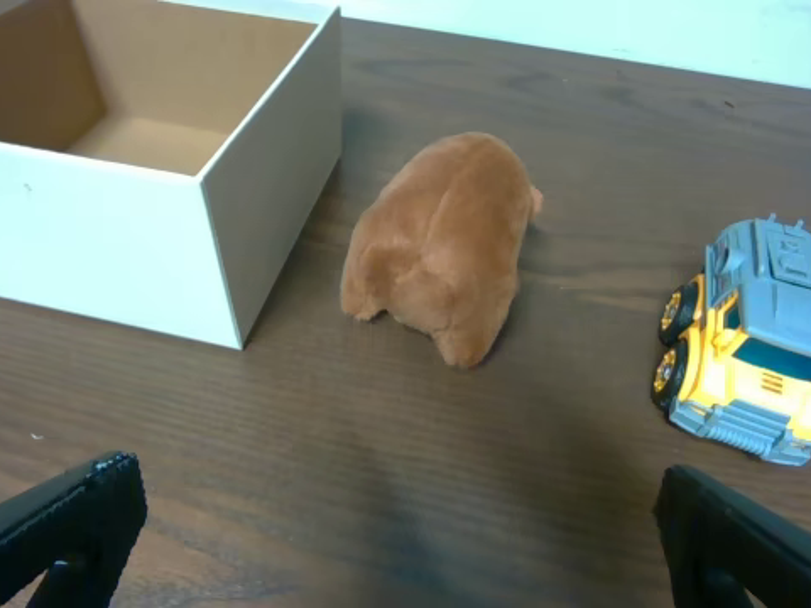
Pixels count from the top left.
Question: Quick check: fingertips to the yellow-and-blue toy truck at pixel (751, 321), along the approach axis, how far?
[A] 26.3 cm
[B] 12.6 cm
Answer: [B]

Question: Quick one: fingertip distance to the brown plush toy at pixel (440, 228)?
[A] 27.4 cm
[B] 15.4 cm
Answer: [B]

Question: To center the gripper on the yellow-and-blue toy truck at pixel (751, 321), go left or right?
[A] right
[B] left
Answer: [A]

